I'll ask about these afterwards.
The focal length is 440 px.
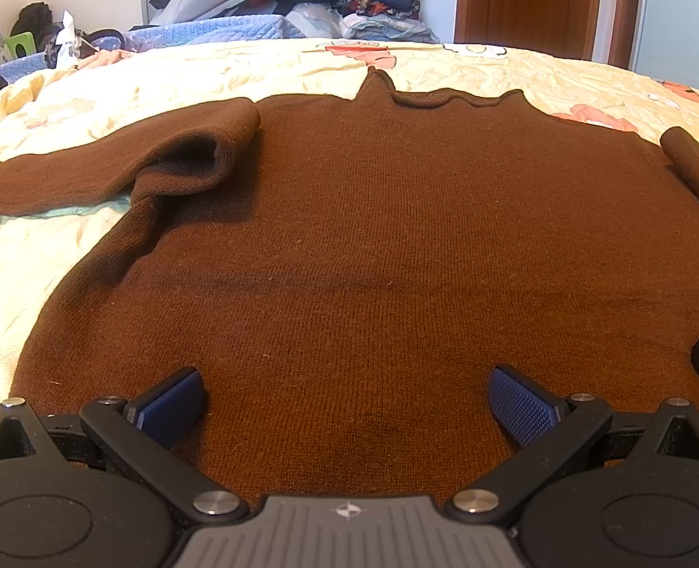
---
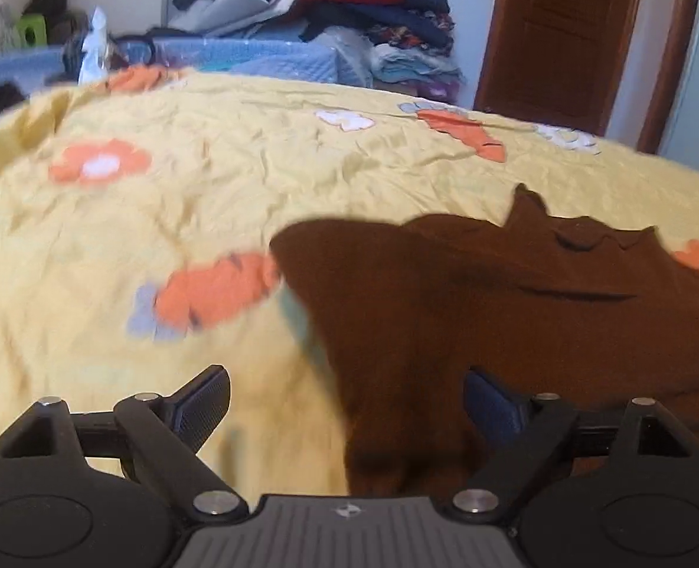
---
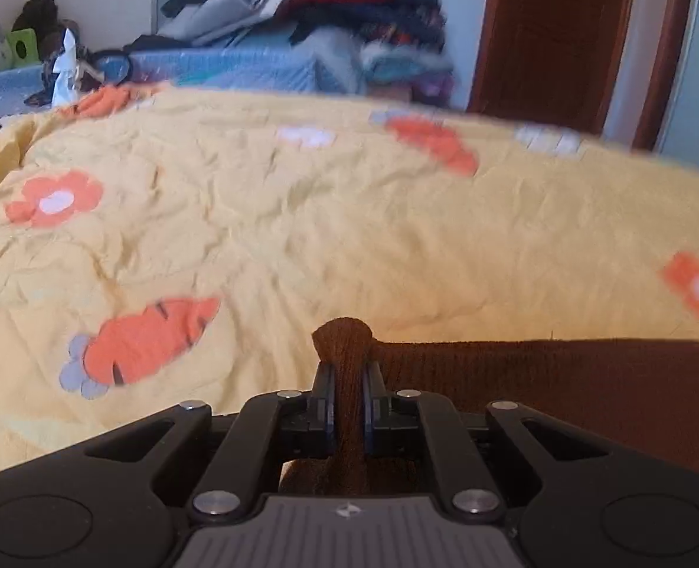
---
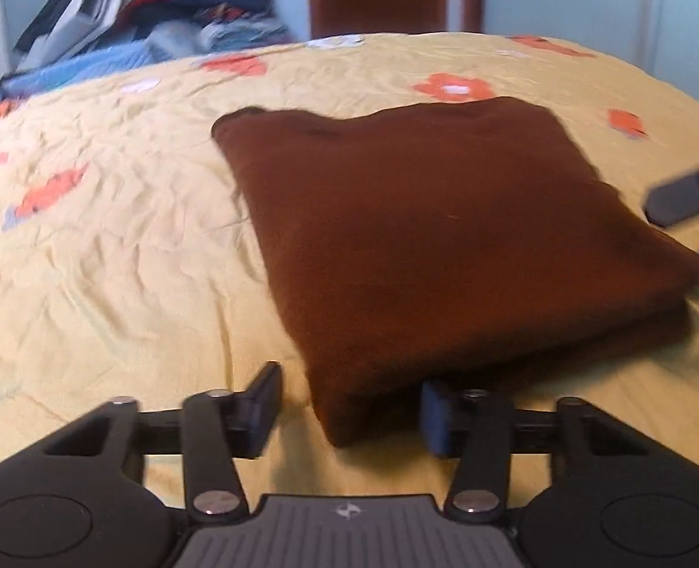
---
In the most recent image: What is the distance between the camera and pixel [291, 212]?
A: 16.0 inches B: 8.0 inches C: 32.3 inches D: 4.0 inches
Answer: B
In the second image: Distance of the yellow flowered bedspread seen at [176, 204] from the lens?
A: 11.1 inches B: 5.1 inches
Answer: A
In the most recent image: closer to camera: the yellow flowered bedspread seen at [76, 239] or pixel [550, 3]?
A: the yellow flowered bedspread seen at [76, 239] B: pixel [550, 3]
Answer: A
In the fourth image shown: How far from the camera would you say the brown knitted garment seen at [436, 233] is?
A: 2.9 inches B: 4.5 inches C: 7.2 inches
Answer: C
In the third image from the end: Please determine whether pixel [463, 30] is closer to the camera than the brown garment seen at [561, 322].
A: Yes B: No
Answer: B
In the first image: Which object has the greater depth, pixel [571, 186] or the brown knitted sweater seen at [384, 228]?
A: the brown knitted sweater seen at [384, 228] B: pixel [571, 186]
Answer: B
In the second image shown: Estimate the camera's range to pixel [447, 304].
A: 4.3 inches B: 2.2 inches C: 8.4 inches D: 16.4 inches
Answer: C
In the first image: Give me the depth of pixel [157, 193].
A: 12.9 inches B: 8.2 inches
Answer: B
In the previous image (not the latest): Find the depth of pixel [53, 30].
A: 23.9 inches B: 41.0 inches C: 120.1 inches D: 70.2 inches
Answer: D
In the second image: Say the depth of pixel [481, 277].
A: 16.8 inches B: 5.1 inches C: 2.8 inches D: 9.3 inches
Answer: D
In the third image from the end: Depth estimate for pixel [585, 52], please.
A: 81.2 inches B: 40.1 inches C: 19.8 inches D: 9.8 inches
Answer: A
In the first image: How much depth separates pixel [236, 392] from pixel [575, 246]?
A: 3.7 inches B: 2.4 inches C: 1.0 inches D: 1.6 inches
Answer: B
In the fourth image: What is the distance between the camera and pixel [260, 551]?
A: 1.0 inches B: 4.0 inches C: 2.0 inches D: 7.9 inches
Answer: C
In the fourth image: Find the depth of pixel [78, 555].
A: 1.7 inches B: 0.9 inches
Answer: A
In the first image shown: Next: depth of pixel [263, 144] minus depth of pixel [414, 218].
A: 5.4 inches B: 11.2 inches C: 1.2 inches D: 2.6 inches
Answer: D
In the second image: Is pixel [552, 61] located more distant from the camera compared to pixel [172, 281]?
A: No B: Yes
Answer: B
